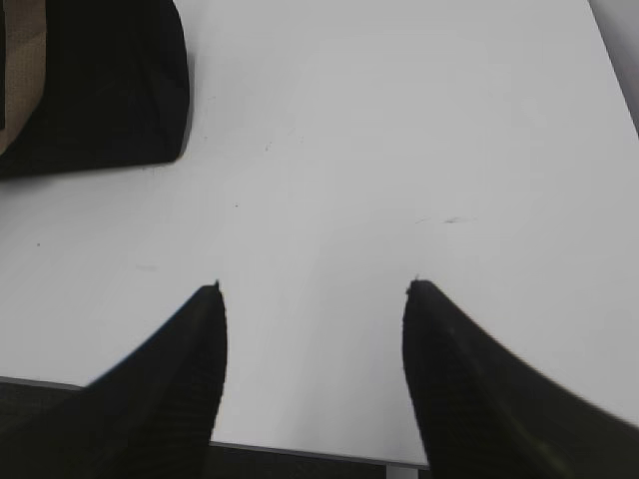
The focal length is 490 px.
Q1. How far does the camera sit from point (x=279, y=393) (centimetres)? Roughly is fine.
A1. Somewhere near 31 centimetres.

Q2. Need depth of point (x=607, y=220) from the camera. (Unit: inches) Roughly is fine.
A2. Around 15 inches.

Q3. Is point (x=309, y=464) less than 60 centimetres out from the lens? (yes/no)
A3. Yes.

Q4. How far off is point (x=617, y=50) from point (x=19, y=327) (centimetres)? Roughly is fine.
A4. approx 57 centimetres

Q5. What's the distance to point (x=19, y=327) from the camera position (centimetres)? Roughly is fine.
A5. About 34 centimetres.

